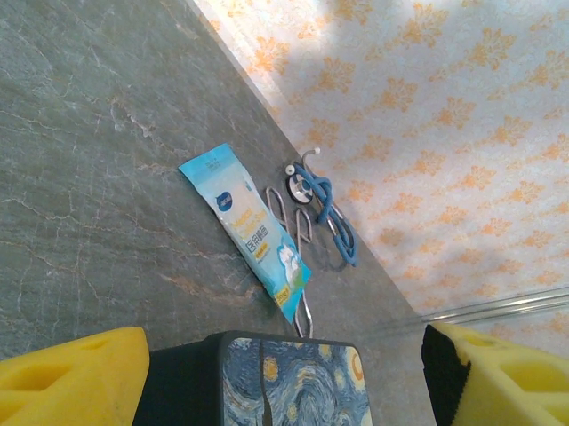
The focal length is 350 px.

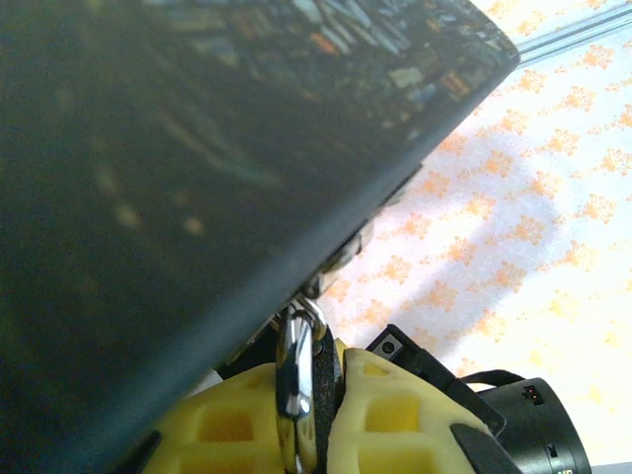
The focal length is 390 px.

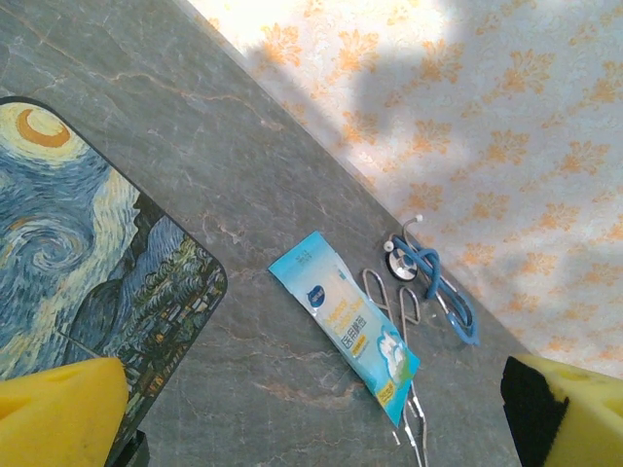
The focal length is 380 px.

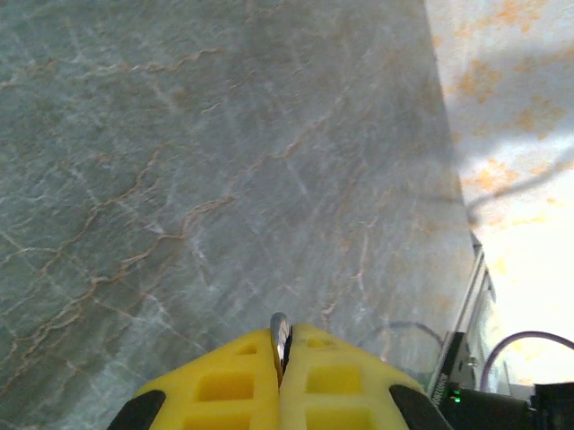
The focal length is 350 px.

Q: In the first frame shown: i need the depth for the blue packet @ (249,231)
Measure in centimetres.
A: About 32.7 centimeters.
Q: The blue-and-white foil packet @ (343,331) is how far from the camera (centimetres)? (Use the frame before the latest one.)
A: It's 33.7 centimeters away.
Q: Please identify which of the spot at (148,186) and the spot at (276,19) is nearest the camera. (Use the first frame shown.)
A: The spot at (148,186).
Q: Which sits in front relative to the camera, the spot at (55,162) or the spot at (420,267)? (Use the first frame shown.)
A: The spot at (55,162) is closer to the camera.
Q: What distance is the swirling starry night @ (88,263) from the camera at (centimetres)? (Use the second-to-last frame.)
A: 15.3 centimeters or so.
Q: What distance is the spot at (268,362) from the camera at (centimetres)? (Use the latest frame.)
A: 7.2 centimeters, roughly.
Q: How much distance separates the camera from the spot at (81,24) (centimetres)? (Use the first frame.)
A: Roughly 25.6 centimeters.
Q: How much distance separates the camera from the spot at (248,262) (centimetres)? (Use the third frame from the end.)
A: 5.1 centimeters, roughly.
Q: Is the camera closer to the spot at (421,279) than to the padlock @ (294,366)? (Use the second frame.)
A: no
